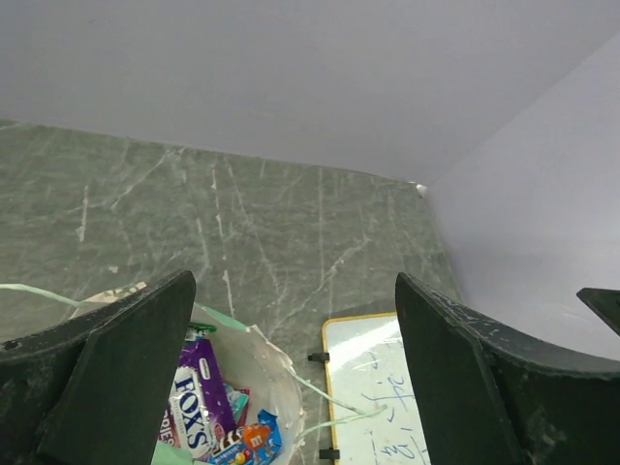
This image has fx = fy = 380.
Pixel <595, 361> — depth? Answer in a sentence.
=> Measured from the camera, pixel <595, 361> is 6.7 cm away.
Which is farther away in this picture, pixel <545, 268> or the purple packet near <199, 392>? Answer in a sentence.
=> Ranking pixel <545, 268> and the purple packet near <199, 392> by depth, the farther comes out as pixel <545, 268>.
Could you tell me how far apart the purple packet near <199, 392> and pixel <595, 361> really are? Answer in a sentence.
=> The distance separating the purple packet near <199, 392> and pixel <595, 361> is roughly 41.0 cm.
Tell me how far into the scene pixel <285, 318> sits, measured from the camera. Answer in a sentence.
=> From the viewpoint of this photo, pixel <285, 318> is 68.1 cm away.
